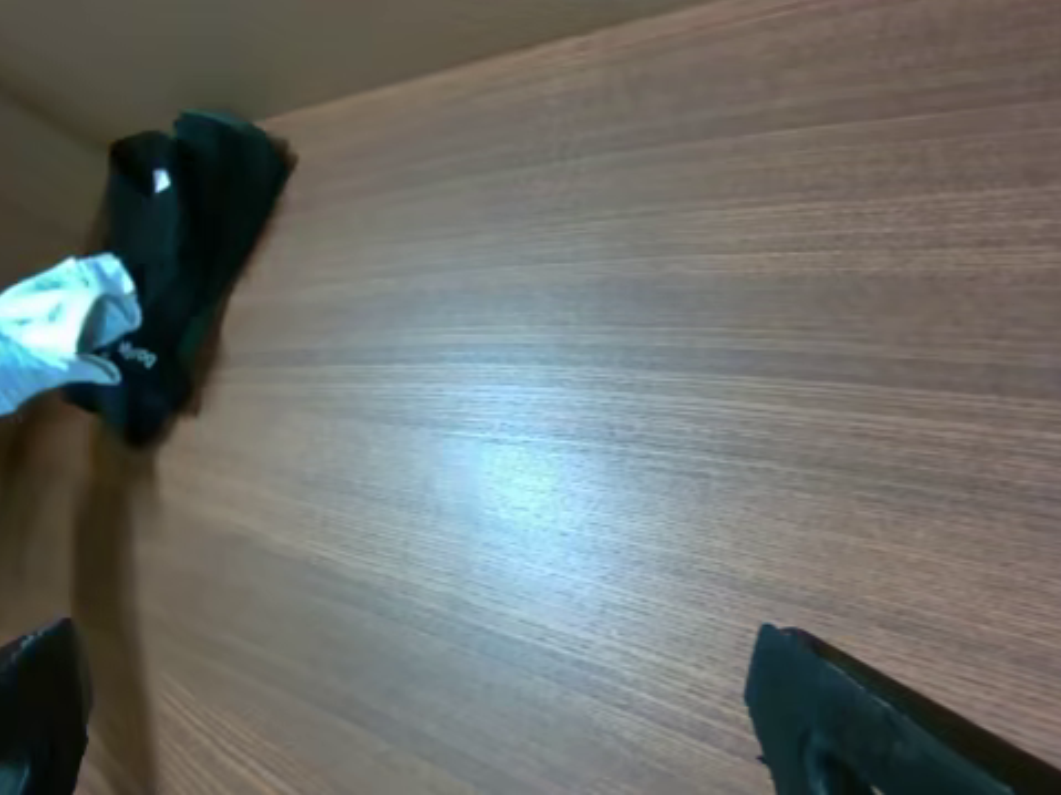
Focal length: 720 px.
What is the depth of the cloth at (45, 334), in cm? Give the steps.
True span: about 9.4 cm
Edges: (22, 282), (68, 383)
Span in the image = sqrt((68 - 22)^2 + (383 - 282)^2) = 111 px
Depth = focal length * true span / span in the image = 720 * 9.4 / 111 = 61.0 cm
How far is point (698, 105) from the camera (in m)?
0.41
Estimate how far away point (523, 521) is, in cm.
39.6
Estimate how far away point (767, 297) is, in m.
0.35
